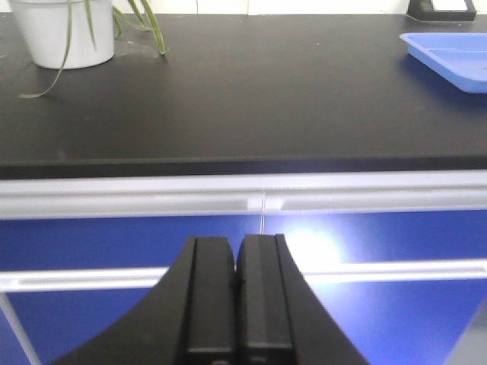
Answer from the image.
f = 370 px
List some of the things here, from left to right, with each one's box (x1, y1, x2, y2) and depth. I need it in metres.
1. white plant pot: [9, 0, 114, 68]; 0.601 m
2. black device: [52, 235, 369, 365]; 0.088 m
3. blue plastic tray: [400, 33, 487, 94]; 0.723 m

